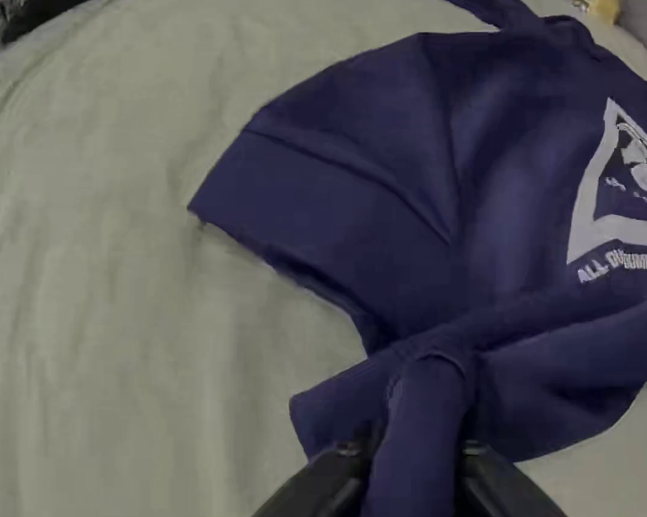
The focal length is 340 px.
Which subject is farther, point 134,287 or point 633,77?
point 633,77

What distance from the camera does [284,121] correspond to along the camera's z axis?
178mm

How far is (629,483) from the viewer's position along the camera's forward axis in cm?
10.3

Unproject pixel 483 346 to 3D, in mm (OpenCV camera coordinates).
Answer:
(57, 32, 112)

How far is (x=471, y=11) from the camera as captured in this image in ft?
1.216

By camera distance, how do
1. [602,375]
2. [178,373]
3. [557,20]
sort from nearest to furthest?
[602,375], [178,373], [557,20]

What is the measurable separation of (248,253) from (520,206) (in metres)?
0.141

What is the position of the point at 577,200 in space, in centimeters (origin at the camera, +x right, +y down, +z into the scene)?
(14.0, -3.7, 15.6)

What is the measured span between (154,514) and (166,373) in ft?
0.210

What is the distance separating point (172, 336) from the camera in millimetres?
153

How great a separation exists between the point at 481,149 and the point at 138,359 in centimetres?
20.8

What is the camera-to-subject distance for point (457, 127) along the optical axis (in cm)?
18.0

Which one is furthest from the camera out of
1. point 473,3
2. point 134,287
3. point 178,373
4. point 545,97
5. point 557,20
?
point 473,3

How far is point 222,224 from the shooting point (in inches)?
6.83

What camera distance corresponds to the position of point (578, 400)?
10.5 centimetres

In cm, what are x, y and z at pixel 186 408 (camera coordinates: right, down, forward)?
(-6.3, 6.2, 13.6)

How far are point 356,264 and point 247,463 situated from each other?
94 mm

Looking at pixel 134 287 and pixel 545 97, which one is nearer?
pixel 134 287

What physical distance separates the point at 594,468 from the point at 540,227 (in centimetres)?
13.6

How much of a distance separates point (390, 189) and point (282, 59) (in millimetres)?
202

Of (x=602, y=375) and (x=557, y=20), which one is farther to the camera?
(x=557, y=20)

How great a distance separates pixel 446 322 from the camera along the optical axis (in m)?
0.125

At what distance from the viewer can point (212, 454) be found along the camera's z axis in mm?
126
